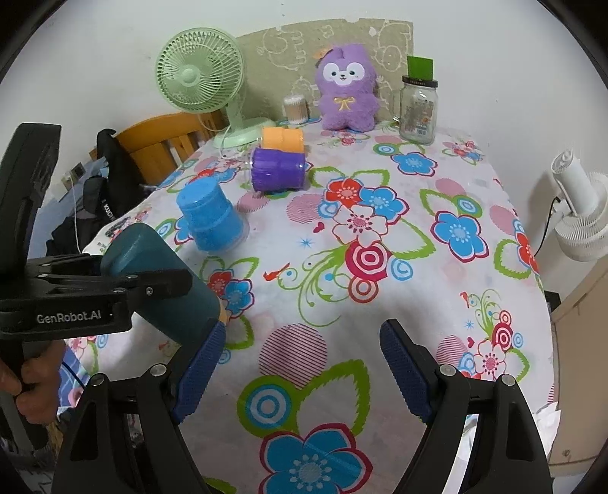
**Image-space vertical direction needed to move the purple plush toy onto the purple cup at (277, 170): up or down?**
down

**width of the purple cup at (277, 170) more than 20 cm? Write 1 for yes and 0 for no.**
0

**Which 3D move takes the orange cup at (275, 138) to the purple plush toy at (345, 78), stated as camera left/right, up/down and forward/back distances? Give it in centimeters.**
right 13.5 cm / up 17.9 cm / forward 2.4 cm

